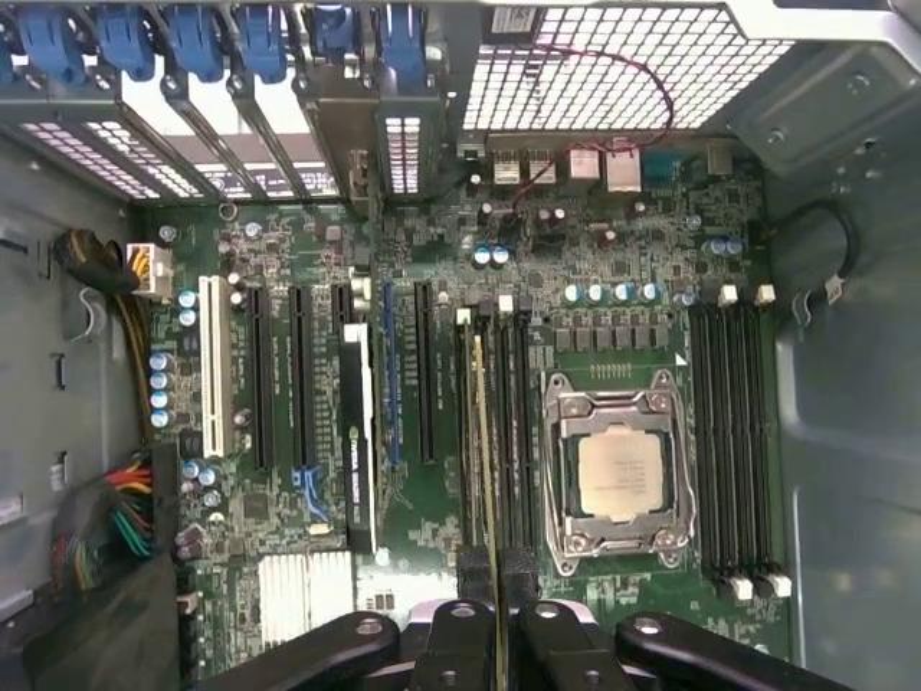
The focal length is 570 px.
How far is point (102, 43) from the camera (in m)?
0.162
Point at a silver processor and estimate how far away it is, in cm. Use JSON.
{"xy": [622, 475], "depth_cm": 28.7}
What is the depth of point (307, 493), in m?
0.268
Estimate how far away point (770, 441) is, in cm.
30.1
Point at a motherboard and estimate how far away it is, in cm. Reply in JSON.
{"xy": [576, 287], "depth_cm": 28.9}
